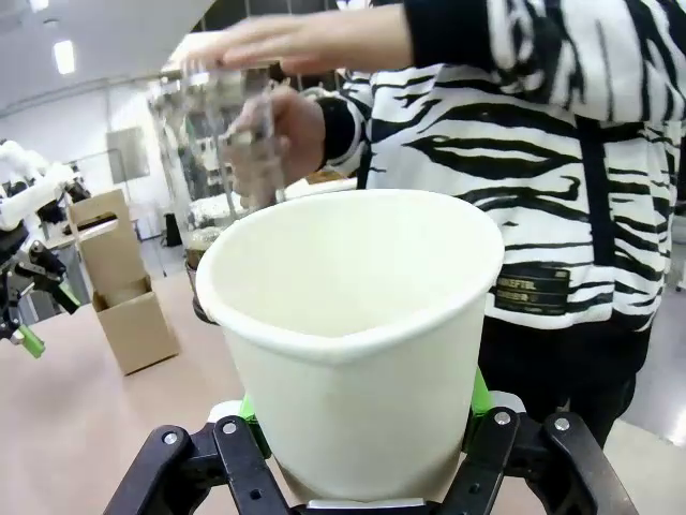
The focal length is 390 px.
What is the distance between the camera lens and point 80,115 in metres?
4.656

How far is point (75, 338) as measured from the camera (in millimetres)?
560

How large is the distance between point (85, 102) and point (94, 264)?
19.803ft

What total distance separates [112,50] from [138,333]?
480.5 cm

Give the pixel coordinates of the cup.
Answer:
[359,321]

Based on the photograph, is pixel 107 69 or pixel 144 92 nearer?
pixel 107 69

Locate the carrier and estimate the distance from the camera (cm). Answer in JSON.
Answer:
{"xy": [123, 289], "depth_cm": 51.3}

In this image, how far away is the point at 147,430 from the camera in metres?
0.341

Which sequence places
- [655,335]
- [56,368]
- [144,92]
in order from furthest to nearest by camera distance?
[144,92], [655,335], [56,368]

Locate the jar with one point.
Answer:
(214, 150)

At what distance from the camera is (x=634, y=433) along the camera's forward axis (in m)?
1.075

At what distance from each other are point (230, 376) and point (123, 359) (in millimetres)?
156

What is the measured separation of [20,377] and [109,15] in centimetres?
371.3

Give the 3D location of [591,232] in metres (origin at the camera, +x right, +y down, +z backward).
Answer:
(0.215, -0.030, -0.291)

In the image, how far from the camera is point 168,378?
43.3 cm

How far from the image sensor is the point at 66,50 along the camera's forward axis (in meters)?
2.875

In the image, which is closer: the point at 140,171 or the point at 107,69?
the point at 107,69

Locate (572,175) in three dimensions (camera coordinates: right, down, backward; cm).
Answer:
(19.8, -7.9, -29.1)

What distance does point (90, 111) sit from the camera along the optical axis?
472.9 centimetres

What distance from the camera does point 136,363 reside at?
45.1cm
